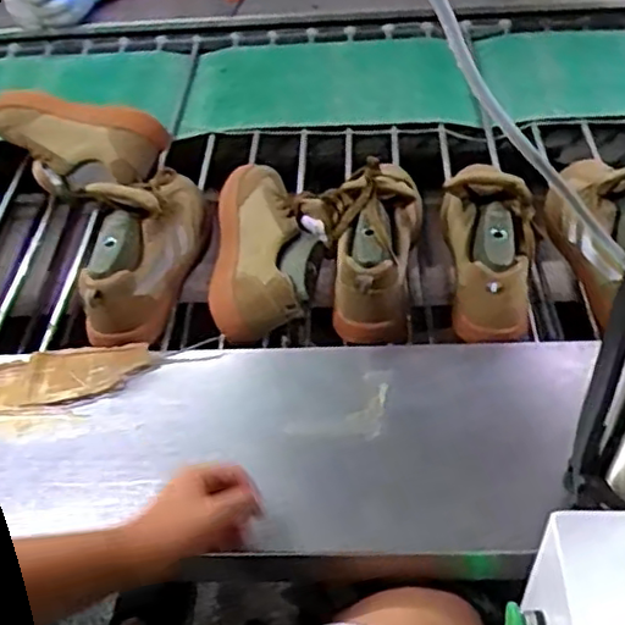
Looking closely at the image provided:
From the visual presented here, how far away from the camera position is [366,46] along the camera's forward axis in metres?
1.48

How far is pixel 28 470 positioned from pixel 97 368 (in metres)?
0.13

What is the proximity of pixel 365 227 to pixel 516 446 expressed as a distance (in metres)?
0.28

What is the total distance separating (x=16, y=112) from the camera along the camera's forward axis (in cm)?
119.0

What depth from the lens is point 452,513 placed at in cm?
67.0

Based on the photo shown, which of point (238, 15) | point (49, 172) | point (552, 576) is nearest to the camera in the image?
point (552, 576)

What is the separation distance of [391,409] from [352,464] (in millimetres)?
77

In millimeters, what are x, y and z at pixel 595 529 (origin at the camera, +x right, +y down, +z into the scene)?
(185, 142, 499)

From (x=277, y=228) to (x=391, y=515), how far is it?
404 mm

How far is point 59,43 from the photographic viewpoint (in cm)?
158.7

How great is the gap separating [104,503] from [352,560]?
0.776ft

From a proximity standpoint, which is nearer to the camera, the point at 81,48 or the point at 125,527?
the point at 125,527

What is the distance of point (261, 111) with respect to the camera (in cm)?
125.4

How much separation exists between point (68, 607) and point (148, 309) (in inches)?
13.90

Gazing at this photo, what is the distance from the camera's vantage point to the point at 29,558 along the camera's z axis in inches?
22.12

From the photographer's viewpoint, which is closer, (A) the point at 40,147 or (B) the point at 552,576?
(B) the point at 552,576

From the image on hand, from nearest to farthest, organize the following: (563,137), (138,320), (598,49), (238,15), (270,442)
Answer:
(270,442)
(138,320)
(598,49)
(238,15)
(563,137)

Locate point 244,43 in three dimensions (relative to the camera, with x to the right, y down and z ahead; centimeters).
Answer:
(-13.6, -54.0, 153.7)

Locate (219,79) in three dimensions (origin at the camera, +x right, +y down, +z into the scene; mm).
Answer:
(-170, -424, 1399)

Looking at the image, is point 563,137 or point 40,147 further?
point 563,137

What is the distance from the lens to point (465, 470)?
699 mm

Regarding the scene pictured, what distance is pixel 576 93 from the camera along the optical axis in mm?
1239

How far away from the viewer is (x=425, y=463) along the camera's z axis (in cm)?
71.0
